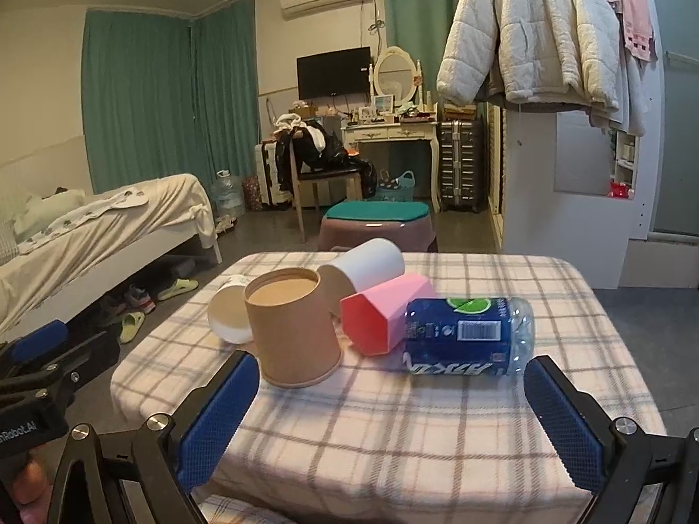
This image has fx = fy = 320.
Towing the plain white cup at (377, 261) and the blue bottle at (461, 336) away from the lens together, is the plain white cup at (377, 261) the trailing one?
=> no
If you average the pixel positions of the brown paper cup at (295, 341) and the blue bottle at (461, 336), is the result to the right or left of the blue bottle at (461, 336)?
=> left
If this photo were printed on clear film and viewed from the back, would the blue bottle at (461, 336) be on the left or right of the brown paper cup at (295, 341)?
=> left
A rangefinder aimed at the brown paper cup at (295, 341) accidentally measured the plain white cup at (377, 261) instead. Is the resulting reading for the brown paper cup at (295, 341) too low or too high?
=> too high
